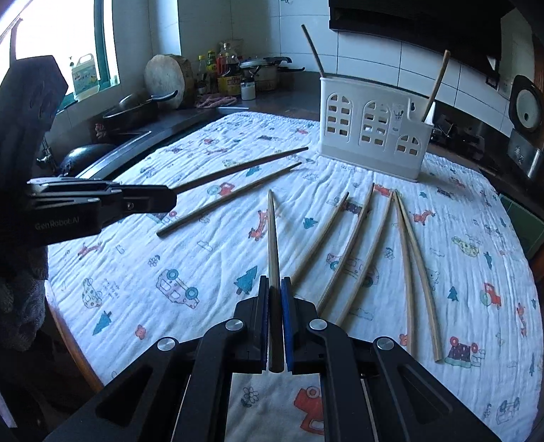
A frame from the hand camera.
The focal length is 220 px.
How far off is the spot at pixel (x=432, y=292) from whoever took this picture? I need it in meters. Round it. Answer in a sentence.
The range from the camera to the spot at pixel (x=432, y=292) is 0.16 meters.
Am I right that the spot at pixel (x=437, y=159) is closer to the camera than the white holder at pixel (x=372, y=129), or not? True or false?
False.
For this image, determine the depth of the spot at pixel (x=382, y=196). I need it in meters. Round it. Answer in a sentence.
Measured from the camera, the spot at pixel (x=382, y=196) is 0.28 meters away.
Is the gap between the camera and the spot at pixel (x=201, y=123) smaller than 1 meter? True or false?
True.
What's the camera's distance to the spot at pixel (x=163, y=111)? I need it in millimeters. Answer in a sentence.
The z-distance from the camera to the spot at pixel (x=163, y=111) is 881 millimeters.
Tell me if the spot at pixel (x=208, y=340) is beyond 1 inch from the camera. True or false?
True.
